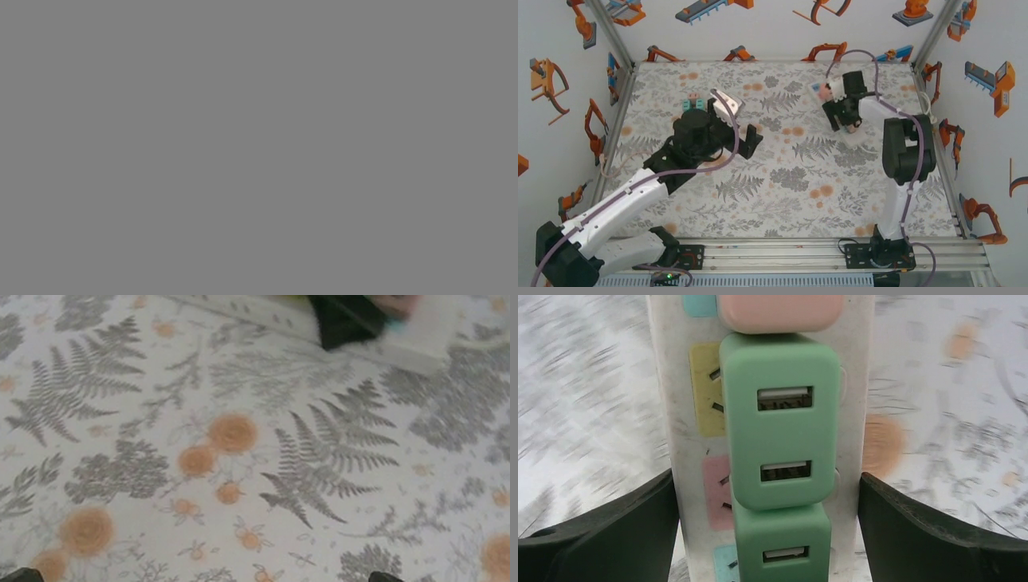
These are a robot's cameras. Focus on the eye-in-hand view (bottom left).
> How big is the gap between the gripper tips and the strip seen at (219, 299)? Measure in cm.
41.3
